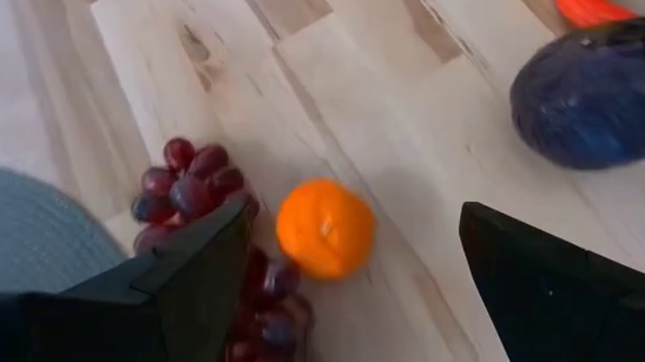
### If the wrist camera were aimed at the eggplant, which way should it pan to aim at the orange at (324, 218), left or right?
left

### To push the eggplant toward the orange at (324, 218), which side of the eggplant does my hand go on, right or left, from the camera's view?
right

